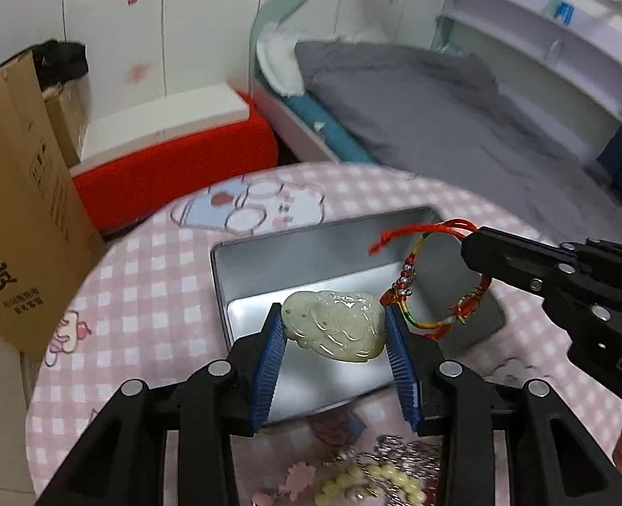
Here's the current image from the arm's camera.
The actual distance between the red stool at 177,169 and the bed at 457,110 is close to 1000 millimeters.
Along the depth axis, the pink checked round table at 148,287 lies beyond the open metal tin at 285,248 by 29 millimeters.
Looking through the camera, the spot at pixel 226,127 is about 956 millimeters away.
